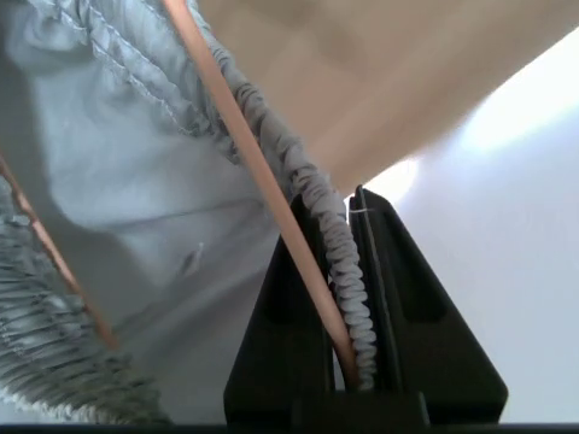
what depth is pixel (431, 76) at
(in m) Approximately 0.751 m.
Work out how far pixel (240, 23) is from the camera's viewpoint. (in m) 0.617 m or so.
I need the depth offset of pixel (367, 176) relative to pixel (408, 213), please. (in m) About 0.151 m further away.
Pixel (392, 132) — depth in m? The camera is 0.873 m from pixel (392, 132).
I'd like the distance from the camera to pixel (508, 110). (in m) Around 0.708 m.
Check whether the distance from the camera to pixel (565, 83) is below 1.1 m. Yes.
